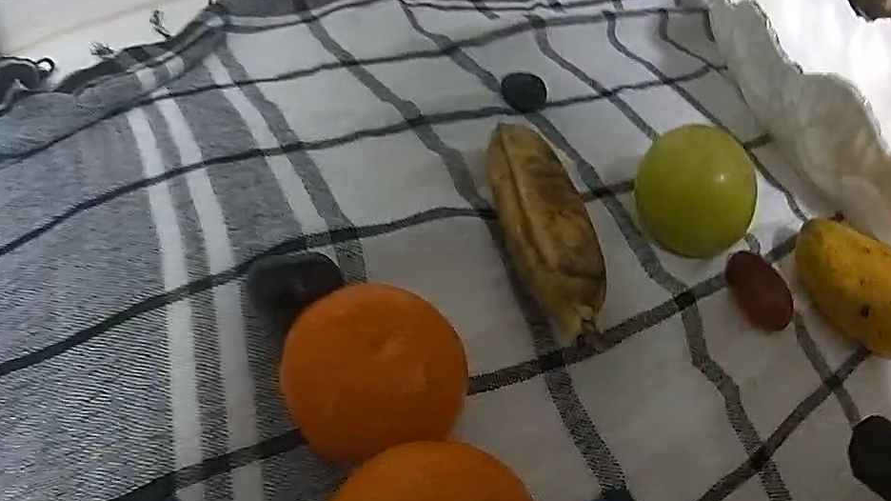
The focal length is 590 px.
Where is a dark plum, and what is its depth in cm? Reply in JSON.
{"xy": [294, 283], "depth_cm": 15.9}
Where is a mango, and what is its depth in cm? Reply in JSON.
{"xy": [869, 288], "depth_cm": 16.1}
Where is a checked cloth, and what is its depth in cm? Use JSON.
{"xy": [31, 300], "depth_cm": 17.8}
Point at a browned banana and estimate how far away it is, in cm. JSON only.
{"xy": [544, 226], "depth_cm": 17.1}
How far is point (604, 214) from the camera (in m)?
0.210
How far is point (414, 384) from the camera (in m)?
0.131
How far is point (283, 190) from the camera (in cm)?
21.0
